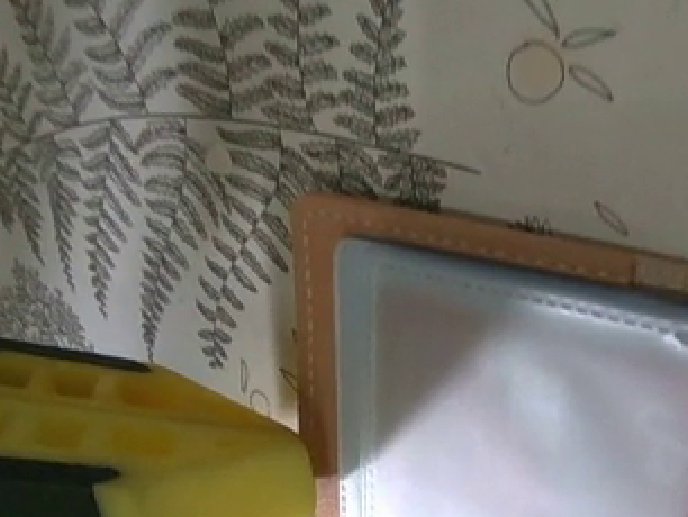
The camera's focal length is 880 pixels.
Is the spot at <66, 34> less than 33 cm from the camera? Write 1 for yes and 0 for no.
1
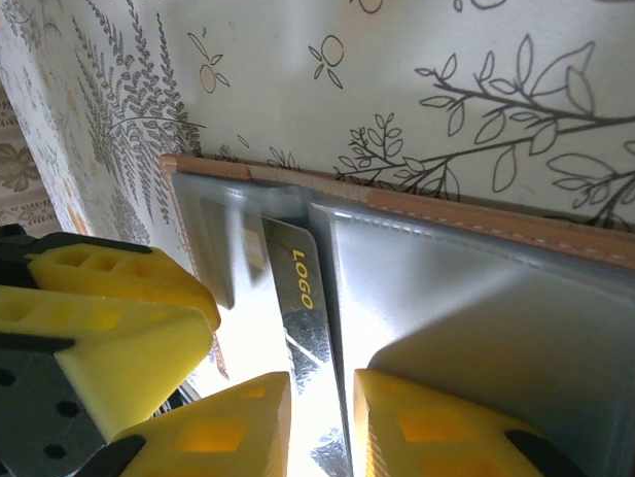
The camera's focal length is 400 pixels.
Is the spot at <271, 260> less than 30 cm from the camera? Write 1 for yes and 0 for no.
1
